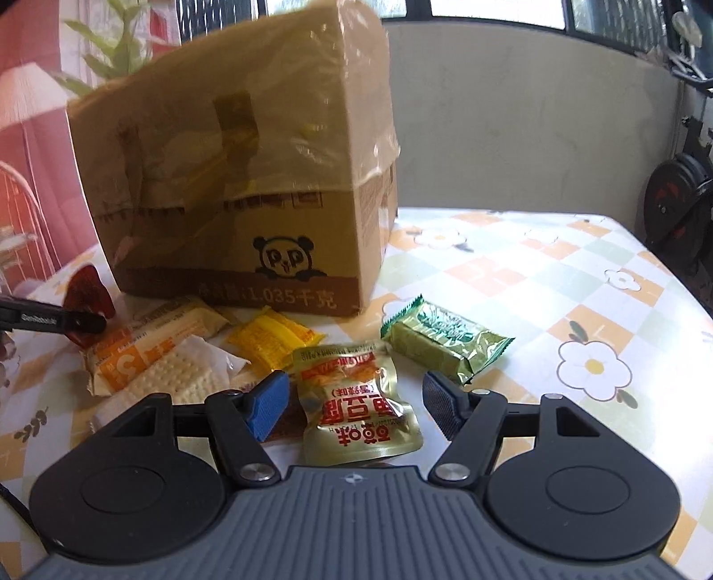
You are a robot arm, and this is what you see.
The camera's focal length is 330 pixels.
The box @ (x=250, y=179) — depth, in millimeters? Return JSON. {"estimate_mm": 195}
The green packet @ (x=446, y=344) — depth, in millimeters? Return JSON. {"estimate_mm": 182}
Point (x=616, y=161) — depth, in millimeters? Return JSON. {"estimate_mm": 1072}
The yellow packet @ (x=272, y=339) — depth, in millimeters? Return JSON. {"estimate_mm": 212}
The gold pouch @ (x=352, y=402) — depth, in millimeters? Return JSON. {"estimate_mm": 161}
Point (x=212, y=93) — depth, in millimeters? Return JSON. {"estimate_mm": 165}
